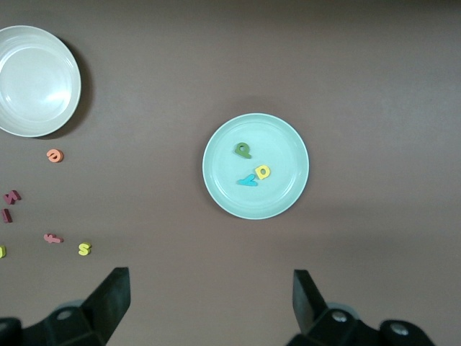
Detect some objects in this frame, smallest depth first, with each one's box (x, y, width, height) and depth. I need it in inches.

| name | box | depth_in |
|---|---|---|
| white plate | [0, 26, 81, 111] | 20.7 |
| yellow letter | [255, 165, 15, 14] | 21.2 |
| turquoise plate | [202, 113, 107, 107] | 21.3 |
| orange letter | [47, 149, 16, 14] | 21.3 |
| yellow letter | [79, 242, 12, 14] | 21.9 |

